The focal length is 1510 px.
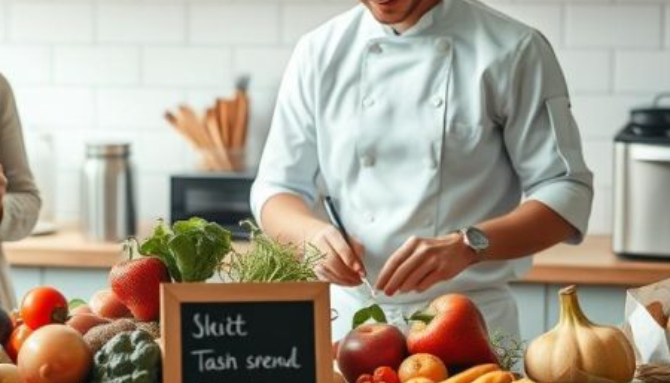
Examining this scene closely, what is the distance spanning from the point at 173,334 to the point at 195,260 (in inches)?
9.9

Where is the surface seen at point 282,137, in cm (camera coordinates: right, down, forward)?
(-11, -12, 326)

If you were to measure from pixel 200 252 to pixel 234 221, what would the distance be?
94.9 inches

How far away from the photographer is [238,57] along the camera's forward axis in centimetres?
501

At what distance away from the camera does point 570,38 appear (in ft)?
15.8

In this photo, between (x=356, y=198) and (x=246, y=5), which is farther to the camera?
(x=246, y=5)

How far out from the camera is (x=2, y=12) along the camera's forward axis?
510cm

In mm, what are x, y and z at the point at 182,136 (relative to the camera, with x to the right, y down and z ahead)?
(-509, -184, 5016)

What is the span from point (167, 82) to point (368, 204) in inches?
80.0

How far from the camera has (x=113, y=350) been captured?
1987mm

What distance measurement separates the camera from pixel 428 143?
10.1 ft

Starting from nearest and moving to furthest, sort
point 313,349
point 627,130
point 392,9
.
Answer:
point 313,349
point 392,9
point 627,130

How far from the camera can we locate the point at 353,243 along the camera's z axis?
3051mm

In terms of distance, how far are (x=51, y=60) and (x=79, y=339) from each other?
10.6ft

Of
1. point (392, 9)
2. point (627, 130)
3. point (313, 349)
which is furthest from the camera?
point (627, 130)

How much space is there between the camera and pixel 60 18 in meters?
5.08

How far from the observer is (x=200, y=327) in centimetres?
194

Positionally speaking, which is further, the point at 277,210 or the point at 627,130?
the point at 627,130

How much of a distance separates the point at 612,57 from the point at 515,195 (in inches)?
70.1

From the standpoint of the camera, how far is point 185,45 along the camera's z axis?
5.03m

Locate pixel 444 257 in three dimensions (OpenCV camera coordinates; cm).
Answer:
(19, 11, 264)

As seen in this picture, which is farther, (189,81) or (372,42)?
(189,81)

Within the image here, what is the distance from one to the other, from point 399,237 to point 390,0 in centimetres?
52
